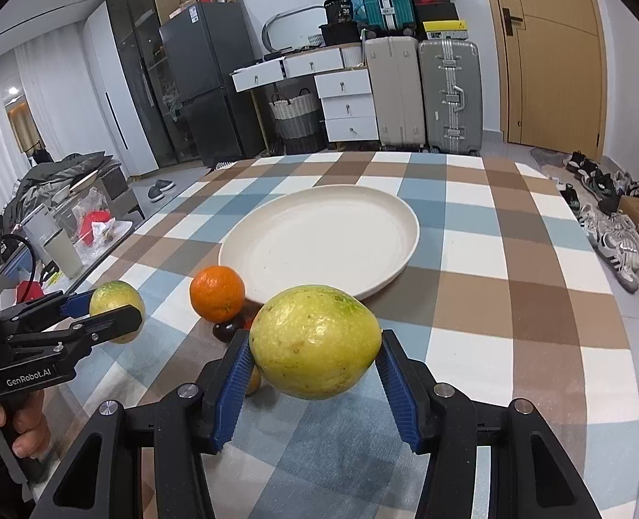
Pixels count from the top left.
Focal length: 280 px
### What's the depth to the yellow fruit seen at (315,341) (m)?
approx. 0.105 m

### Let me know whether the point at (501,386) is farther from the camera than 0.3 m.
no

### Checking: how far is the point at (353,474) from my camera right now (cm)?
approx. 14.4 cm

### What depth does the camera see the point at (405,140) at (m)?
approx. 1.849 m

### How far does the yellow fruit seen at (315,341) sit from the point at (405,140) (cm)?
approx. 205.7 cm

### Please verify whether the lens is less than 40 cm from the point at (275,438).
yes

